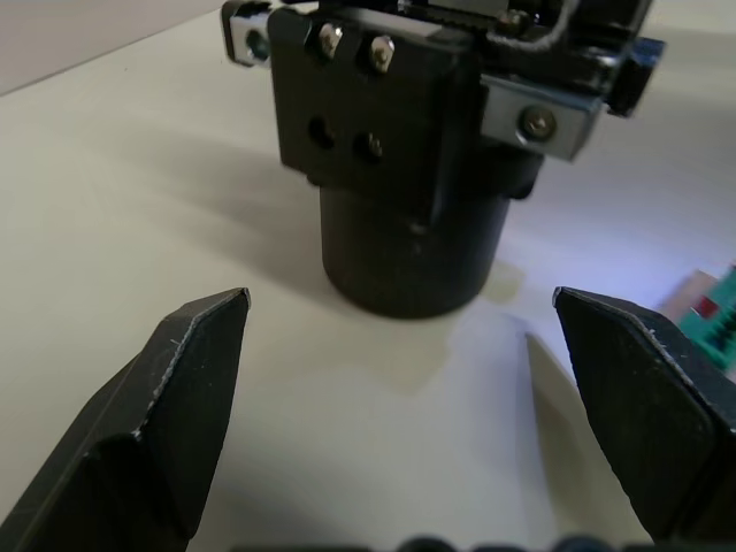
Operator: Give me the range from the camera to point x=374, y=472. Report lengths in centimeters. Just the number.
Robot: 8.8
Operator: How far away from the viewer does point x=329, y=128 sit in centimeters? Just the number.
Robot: 7.6
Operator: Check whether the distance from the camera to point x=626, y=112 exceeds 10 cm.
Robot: no
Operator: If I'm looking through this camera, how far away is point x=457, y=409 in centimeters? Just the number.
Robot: 9.8
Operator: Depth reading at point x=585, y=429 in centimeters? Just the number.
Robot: 9.5
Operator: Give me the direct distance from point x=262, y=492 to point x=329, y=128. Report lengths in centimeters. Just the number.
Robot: 6.7
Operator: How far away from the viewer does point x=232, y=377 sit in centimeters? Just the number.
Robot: 8.7
